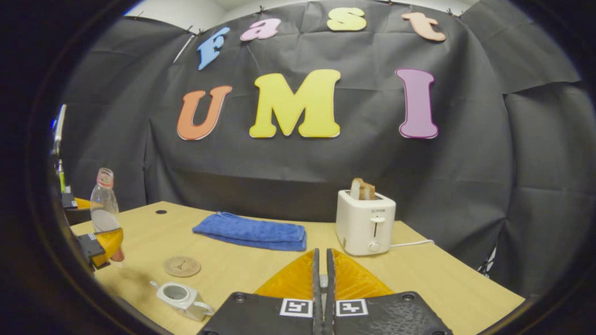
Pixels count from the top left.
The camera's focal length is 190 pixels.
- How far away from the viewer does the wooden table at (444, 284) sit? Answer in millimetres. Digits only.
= 207
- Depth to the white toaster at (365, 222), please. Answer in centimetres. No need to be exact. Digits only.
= 39
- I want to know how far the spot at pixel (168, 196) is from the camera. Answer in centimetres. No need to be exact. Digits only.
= 83
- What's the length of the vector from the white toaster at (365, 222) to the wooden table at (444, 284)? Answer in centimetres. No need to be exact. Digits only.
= 25
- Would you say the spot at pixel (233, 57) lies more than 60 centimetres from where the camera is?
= Yes.
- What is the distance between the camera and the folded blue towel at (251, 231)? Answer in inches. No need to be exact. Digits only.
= 21
